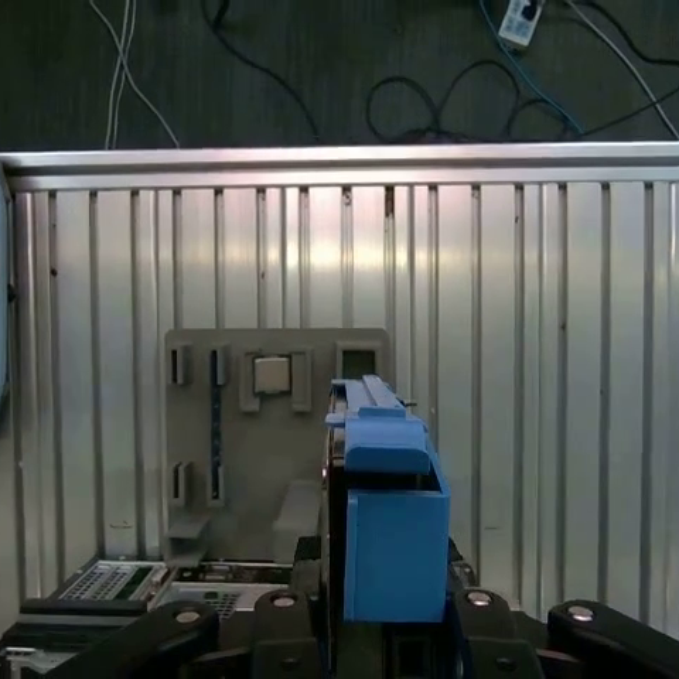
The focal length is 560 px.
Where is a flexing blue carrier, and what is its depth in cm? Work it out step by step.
Location: (396, 558)
Opposite edges: (346, 504), (449, 494)
Span in pixels = √((449 - 346)² + (504 - 494)²) = 103 px
True span ≈ 2.1 cm
Depth = focal length · true span / span in pixels = 560 · 2.1 / 103 = 11.4 cm
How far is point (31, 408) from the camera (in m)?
0.536
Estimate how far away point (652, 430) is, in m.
0.524
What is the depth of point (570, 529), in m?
0.527
